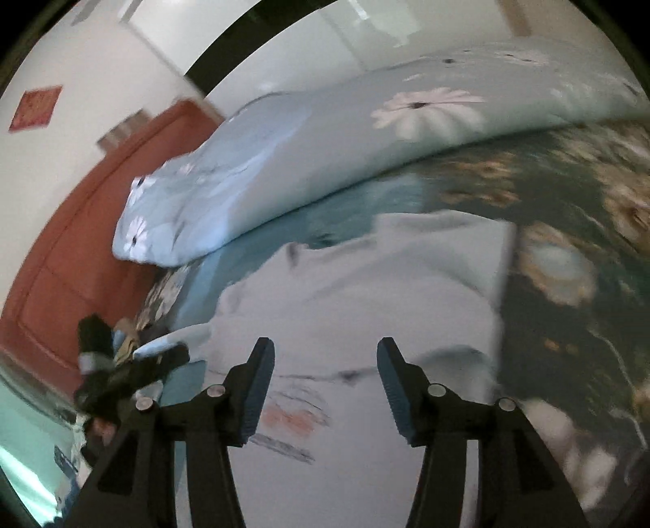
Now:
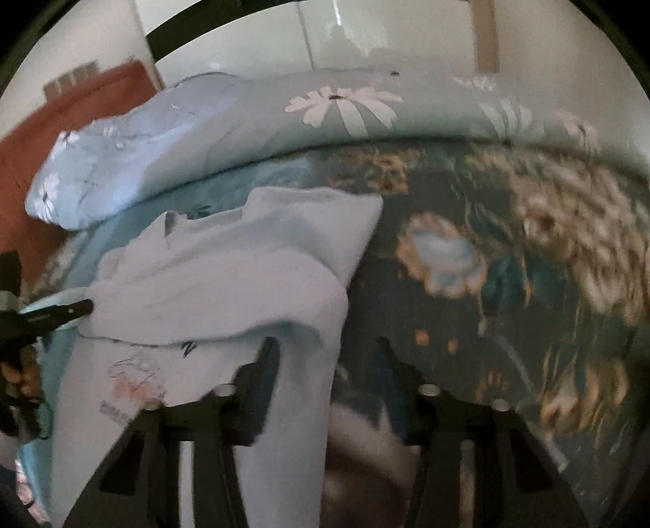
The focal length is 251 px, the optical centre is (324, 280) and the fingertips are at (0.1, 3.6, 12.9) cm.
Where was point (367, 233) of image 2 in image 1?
[506, 255]
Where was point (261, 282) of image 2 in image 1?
[415, 309]
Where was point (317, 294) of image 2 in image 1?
[473, 319]
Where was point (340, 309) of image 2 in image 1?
[496, 331]
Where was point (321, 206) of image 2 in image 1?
[458, 231]
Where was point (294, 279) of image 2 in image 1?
[446, 303]
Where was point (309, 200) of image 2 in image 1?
[445, 227]
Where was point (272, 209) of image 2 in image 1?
[409, 236]
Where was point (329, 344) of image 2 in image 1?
[489, 364]
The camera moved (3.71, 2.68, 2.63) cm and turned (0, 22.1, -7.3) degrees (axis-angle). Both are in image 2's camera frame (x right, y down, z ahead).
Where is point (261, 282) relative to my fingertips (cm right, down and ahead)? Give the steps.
Match in image 1: (415, 309)
Lens distortion: too large to triangulate
Depth by eye ≈ 18.1 cm
Right of the camera = (x - centre x) · depth / focal length = (261 - 324) · 18.1 / 251 = -4.5 cm
Down from the camera = (y - centre y) · depth / focal length = (282 - 280) · 18.1 / 251 = 0.1 cm
Offset = (right, down, depth) - fingertips = (-4.5, 0.1, 18.1) - (0.1, 3.6, 12.9) = (-4.6, -3.5, 5.2) cm
If I closed now, would that point be between the fingertips? no
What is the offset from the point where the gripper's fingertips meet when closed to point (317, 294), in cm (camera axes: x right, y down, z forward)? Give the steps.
Match in image 1: (473, 319)
Lens distortion: too large to triangulate
Depth by eye ≈ 15.4 cm
Right of the camera = (x - centre x) · depth / focal length = (317 - 324) · 15.4 / 251 = -0.4 cm
Down from the camera = (y - centre y) · depth / focal length = (294 - 280) · 15.4 / 251 = 0.9 cm
Offset = (right, down, depth) - fingertips = (-0.4, 0.9, 15.4) - (0.1, 3.6, 12.9) = (-0.5, -2.7, 2.5) cm
If I closed now, would that point be between the fingertips? no
